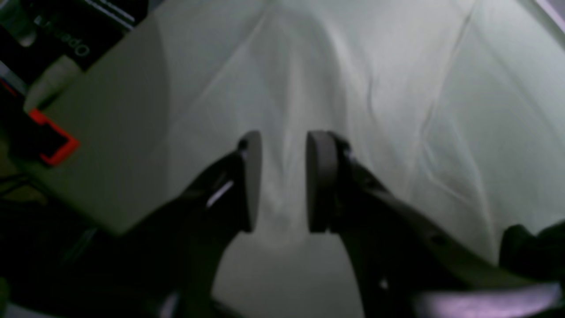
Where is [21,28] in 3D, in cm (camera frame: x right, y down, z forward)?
(-72.7, -36.6, 63.6)

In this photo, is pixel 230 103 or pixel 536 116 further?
pixel 536 116

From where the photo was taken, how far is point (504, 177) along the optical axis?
28.4 centimetres

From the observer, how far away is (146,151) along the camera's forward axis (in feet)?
0.751

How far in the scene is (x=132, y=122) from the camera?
235 mm

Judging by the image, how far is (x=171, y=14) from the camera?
27.8 cm

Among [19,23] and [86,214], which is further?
[19,23]

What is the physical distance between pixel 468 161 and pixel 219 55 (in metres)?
0.316

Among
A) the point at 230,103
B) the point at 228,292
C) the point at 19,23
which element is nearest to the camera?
the point at 228,292

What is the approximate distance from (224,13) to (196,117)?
14.2 cm

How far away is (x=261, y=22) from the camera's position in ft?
0.968

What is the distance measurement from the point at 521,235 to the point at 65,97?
19.24 inches

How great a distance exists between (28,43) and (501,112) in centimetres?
109.5

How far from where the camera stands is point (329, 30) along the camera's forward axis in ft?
1.010

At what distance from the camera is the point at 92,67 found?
246 mm

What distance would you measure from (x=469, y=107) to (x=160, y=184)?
37.5 cm

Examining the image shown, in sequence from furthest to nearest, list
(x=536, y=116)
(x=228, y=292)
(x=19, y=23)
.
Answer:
1. (x=19, y=23)
2. (x=536, y=116)
3. (x=228, y=292)

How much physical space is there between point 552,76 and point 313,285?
467 mm

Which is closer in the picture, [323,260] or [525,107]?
[323,260]

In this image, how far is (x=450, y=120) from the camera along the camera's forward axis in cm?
29.6

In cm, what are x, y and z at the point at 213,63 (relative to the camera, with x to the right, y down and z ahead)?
(-8.3, -11.0, 26.8)

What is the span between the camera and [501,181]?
0.282 meters

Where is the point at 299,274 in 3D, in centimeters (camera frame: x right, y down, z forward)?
(1.1, 10.3, 21.8)
